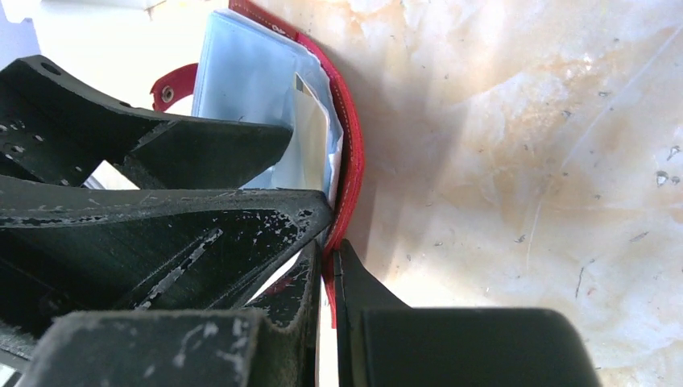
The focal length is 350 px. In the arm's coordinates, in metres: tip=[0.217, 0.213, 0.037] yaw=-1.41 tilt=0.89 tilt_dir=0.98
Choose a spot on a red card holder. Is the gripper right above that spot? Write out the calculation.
Red card holder: pixel (174, 86)
Spot straight below the gripper: (372, 225)
Offset right in the image ≈ -0.127 m
Offset up in the image ≈ 0.063 m
Image right, in the arm's axes = (cos(yaw), sin(yaw)) = (cos(-1.41), sin(-1.41)) = (0.160, -0.987)
Image up, in the arm's axes = (-sin(yaw), cos(yaw)) = (0.987, 0.160)
Move = offset right × image right + offset up × image up = -0.127 × (0.160, -0.987) + 0.063 × (0.987, 0.160) = (0.042, 0.135) m
Goal = tip + move = (0.217, 0.213) + (0.042, 0.135) = (0.259, 0.348) m
Length of the move = √(0.042² + 0.135²) = 0.141 m
Lined up (within 0.02 m)? 0.141 ≥ 0.02, so no
